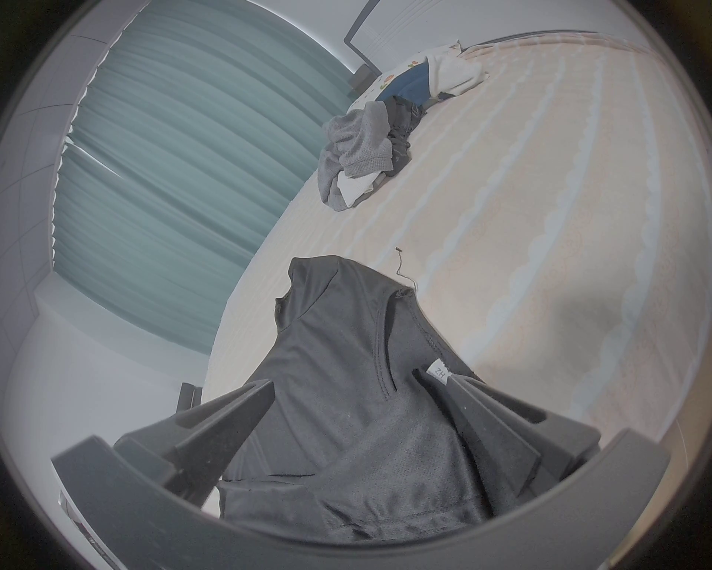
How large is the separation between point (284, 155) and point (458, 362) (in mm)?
1622

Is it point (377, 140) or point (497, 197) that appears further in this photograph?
point (377, 140)

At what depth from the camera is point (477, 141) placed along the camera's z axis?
19.8cm

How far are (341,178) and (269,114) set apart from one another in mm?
1322

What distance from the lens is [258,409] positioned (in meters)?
0.074

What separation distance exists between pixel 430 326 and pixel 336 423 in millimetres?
129

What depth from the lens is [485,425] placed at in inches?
2.18

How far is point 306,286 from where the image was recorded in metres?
0.348

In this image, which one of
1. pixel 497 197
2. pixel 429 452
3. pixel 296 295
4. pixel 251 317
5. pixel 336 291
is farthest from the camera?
pixel 251 317

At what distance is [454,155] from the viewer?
22.2cm

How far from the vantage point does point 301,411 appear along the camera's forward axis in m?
0.207

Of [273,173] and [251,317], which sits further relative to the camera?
[273,173]

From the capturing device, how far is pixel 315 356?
240mm

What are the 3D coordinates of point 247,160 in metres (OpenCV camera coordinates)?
(-0.797, -0.921, 1.155)

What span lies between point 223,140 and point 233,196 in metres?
0.438

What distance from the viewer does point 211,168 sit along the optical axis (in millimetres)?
1088

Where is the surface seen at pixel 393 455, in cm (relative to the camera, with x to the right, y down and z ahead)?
(2.7, 12.1, 10.9)

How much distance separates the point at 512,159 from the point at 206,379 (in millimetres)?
1382

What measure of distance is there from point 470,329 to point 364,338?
0.101m

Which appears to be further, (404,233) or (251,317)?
(251,317)

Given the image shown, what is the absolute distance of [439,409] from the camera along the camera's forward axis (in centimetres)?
10.9

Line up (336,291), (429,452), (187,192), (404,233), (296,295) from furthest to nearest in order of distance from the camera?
(187,192)
(296,295)
(336,291)
(404,233)
(429,452)

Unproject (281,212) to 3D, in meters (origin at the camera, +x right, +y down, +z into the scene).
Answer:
(-0.605, -0.595, 1.462)
